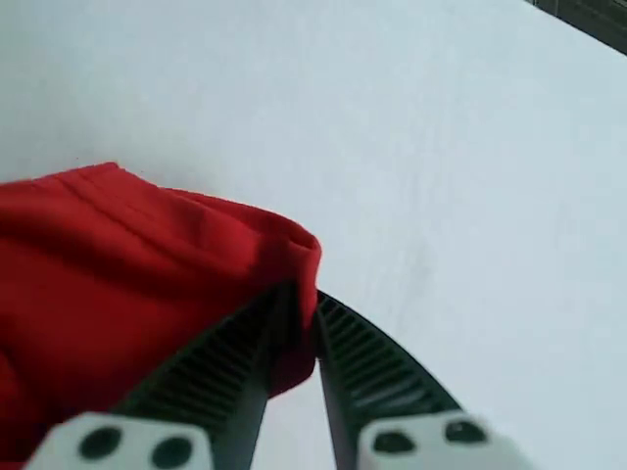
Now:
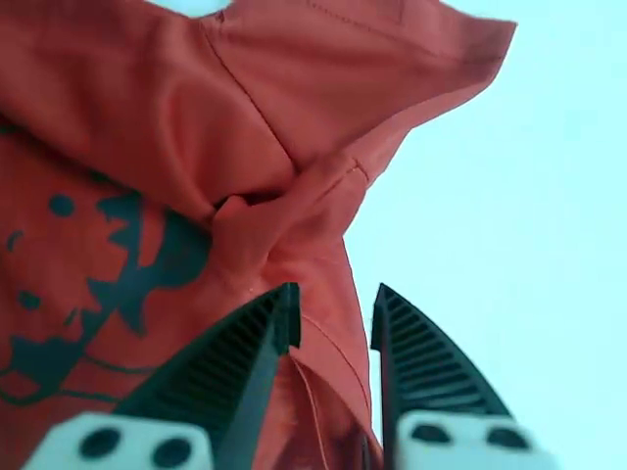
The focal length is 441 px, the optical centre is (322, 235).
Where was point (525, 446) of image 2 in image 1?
on the gripper
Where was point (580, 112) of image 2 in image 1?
[418, 257]
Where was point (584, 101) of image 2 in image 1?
[420, 247]
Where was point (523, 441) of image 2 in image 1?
on the gripper
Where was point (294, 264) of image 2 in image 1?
hidden
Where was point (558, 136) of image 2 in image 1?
[400, 281]
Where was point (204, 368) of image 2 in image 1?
on the gripper
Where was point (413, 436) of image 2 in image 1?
on the gripper
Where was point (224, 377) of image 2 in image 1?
on the gripper
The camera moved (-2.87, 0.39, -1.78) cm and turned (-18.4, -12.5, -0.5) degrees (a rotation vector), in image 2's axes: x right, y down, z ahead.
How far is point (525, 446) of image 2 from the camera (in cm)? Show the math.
Match in image 1: it moves with the camera, so can't triangulate
Depth ≈ 7.4 cm
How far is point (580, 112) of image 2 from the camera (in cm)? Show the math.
Match in image 1: (418, 257)
Lens distortion: small
Without the rotation = (418, 257) rotated by (18.4, 12.5, 0.5) degrees = (533, 109)
Parallax in x = 533 − 580 = -47 px
Pixels from centre = 533 − 322 = 211 px
Depth = (focal length × move right − pixels from centre × move ahead) / parallax = (441 × (-2.87) − 211 × (-1.78)) / (-47) = (-1265.67 − (-375.58)) / (-47) = -890.09 / (-47) = 18.9 cm
